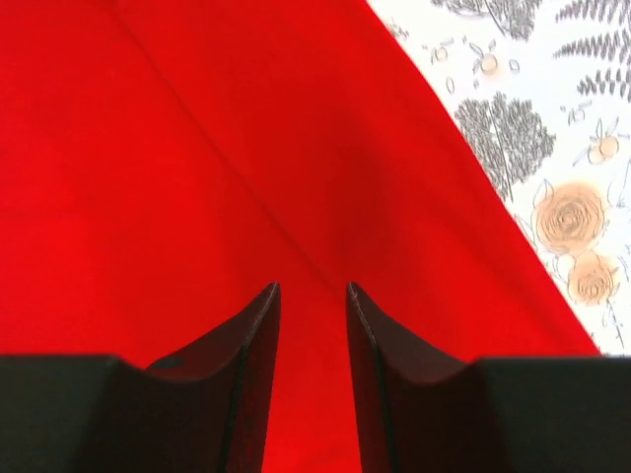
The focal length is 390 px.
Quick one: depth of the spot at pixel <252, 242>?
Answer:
22.5 centimeters
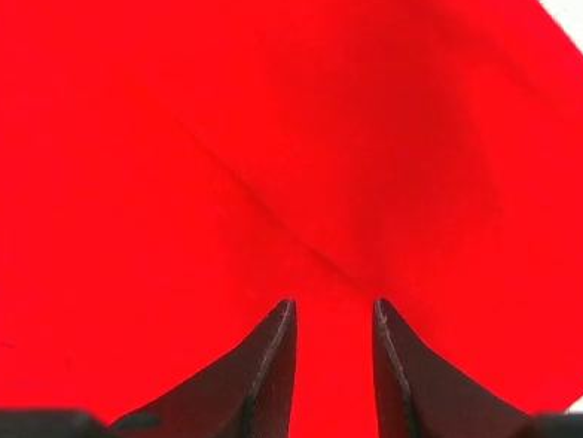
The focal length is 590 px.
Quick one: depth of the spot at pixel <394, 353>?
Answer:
10.3 centimeters
